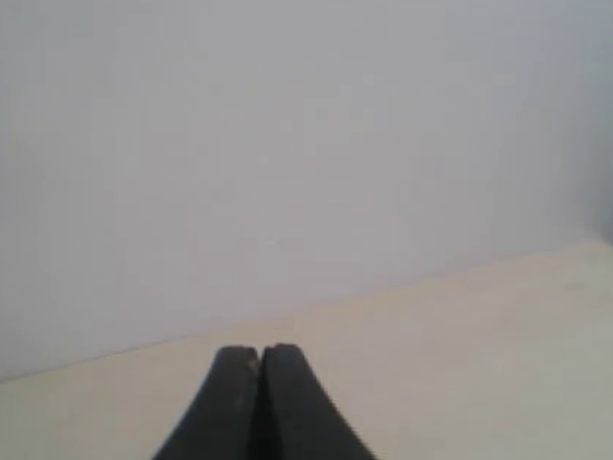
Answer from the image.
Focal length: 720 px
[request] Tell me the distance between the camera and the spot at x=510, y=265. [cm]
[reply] 76.7 centimetres
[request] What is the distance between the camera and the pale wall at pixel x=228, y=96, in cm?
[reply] 61.6 centimetres
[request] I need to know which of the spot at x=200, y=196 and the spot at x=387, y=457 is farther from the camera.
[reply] the spot at x=200, y=196
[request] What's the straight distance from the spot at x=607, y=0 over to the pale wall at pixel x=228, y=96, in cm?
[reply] 34.4 centimetres
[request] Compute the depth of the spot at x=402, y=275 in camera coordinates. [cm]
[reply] 74.9 centimetres
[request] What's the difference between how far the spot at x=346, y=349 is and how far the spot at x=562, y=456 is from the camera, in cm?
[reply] 15.9 centimetres
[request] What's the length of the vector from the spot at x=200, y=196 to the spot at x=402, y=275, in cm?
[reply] 22.8 centimetres
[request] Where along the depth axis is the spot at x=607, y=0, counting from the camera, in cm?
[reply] 65.4 centimetres
